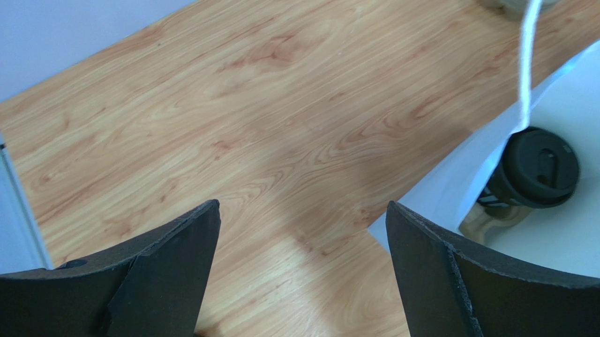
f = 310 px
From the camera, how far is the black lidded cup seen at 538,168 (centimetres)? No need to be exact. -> About 31 centimetres
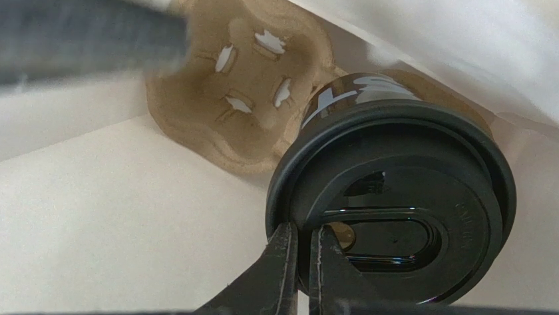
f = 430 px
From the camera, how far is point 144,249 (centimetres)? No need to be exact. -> About 36 centimetres
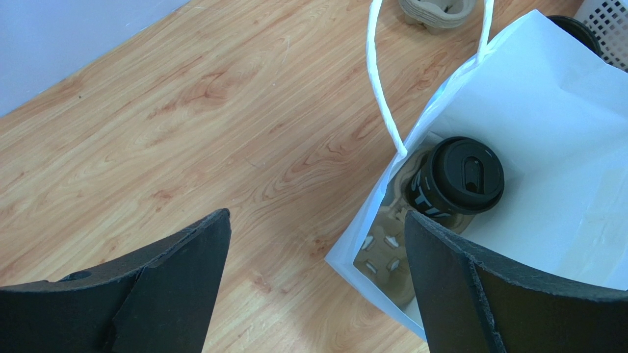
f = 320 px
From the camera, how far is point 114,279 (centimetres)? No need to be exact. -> About 7 centimetres
